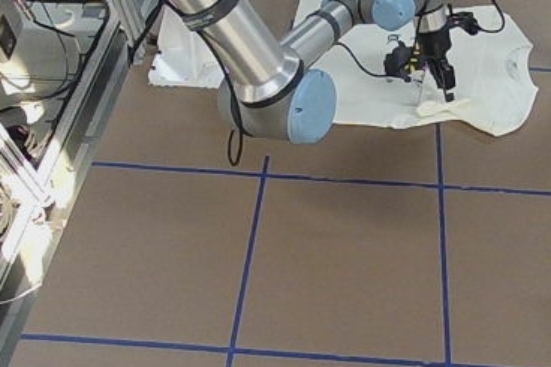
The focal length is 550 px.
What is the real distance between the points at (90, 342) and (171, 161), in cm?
43.6
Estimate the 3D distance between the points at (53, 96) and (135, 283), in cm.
164.3
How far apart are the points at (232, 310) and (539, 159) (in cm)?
76.9
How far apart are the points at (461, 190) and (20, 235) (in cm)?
163.7
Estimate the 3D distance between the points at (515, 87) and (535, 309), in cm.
60.4
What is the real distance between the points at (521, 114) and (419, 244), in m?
0.46
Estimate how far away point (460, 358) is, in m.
1.01
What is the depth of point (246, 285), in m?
1.10
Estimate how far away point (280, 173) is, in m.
1.26
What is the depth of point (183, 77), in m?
1.41
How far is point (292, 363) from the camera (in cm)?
100.8
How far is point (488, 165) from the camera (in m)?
1.27
